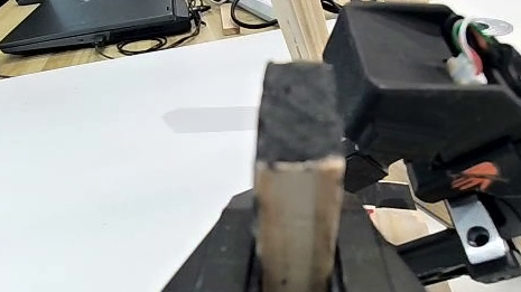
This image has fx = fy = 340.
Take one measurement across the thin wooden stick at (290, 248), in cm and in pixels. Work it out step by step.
Physical size ≈ 1.4 cm
Opposite edges: (257, 246), (334, 251)
Size in pixels = sqrt((334 - 257)^2 + (251 - 246)^2) = 77 px
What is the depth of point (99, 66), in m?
0.41
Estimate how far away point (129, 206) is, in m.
0.23
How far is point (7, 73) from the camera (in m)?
0.44
